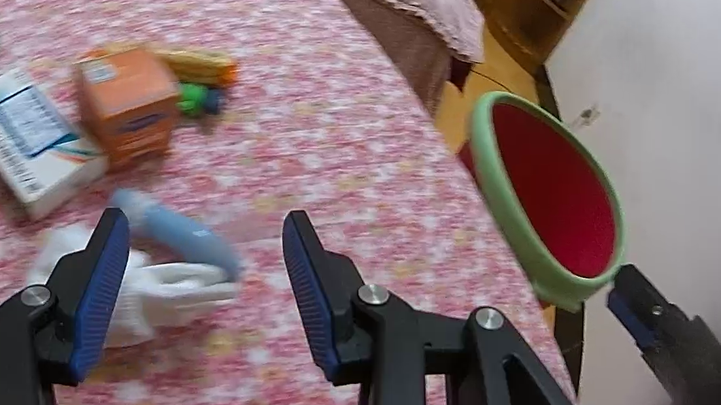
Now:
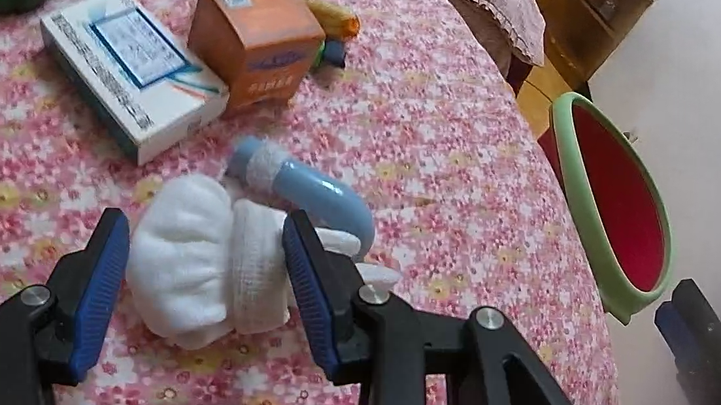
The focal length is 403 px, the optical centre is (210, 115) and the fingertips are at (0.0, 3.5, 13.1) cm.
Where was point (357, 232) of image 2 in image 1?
[221, 264]
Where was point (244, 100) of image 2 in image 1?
[121, 158]
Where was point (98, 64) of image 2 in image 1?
out of view
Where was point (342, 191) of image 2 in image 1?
[200, 231]
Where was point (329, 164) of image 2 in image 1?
[204, 205]
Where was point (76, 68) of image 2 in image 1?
out of view
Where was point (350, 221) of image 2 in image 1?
[211, 256]
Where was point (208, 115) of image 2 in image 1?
[90, 175]
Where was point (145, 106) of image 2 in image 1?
[35, 173]
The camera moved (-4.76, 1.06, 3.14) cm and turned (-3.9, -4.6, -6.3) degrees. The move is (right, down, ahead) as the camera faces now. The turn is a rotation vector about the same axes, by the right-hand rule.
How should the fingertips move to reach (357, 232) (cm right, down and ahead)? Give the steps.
Match in image 1: (221, 264)
Lens distortion: too large to triangulate
Estimated depth ≈ 14.7 cm
Right of the camera ≈ 5.8 cm
Down from the camera ≈ 4.6 cm
From the fingertips = (right, down, depth) - fingertips = (5.8, 4.6, 14.7) - (0.0, 3.5, 13.1) = (5.8, 1.1, 1.6) cm
Between the fingers? no
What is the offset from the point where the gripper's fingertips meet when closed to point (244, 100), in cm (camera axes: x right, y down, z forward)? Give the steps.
Match in image 1: (121, 158)
Lens distortion: small
Corrected for the turn = (121, 158) rotated by (3.9, 4.6, 6.3) degrees = (152, 122)
Shift in x = 152 - 244 = -92 px
Pixels from centre = 152 - 210 = -58 px
Depth = (focal length · move right - pixels from centre · move ahead) / shift = (403 · (-4.76) - (-58) · 3.14) / (-92) = (-1918.28 - (-182.12)) / (-92) = -1736.16 / (-92) = 18.9 cm
Right of the camera = (x - centre x) · depth / focal length = (244 - 210) · 18.9 / 403 = 1.6 cm
Down from the camera = (y - centre y) · depth / focal length = (100 - 115) · 18.9 / 403 = -0.7 cm
From the fingertips = (right, down, depth) - fingertips = (1.6, -0.7, 18.9) - (0.0, 3.5, 13.1) = (1.6, -4.2, 5.8) cm
Between the fingers? no
